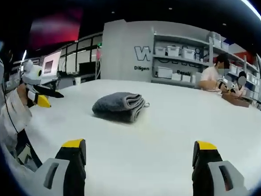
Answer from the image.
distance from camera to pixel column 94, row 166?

Pixel column 94, row 166 sits about 15.1 centimeters away.

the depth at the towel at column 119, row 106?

Roughly 30.6 centimeters from the viewpoint.

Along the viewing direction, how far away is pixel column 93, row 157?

17.2 centimeters.

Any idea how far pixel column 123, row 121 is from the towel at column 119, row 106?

About 6.0 centimeters, straight-line.

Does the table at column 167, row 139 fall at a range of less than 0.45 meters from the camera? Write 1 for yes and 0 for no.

1

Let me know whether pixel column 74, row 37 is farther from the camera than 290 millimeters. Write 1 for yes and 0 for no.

1

